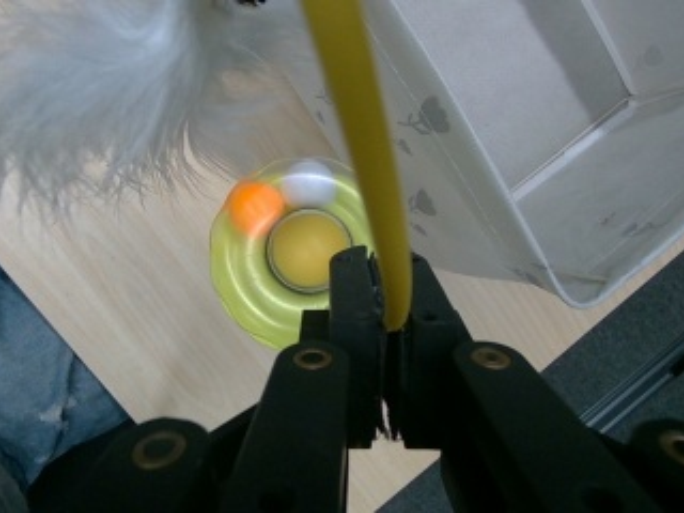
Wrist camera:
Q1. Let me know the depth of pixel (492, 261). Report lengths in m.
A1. 0.268 meters

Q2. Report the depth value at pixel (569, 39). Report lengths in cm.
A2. 43.0 centimeters

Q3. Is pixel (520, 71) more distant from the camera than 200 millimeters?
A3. yes

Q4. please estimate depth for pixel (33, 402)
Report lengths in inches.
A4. 14.9 inches

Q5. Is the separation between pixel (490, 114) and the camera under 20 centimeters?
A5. no

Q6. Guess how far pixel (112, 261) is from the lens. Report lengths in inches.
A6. 14.4 inches

